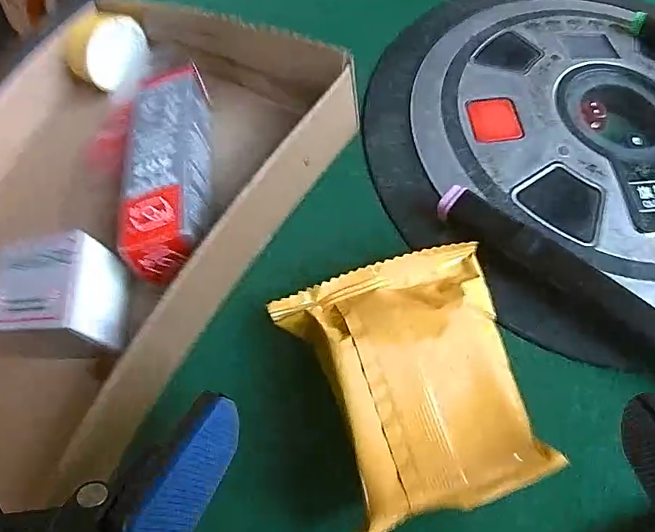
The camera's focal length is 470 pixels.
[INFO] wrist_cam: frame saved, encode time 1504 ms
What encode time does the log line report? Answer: 1504 ms
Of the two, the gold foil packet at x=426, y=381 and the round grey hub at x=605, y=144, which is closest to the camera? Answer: the gold foil packet
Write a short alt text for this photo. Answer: Gold packet beside a cardboard tray and round grey device
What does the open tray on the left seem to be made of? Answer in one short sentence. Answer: It seems to be made of brown cardboard.
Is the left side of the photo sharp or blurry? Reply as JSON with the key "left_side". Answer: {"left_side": "blurry"}
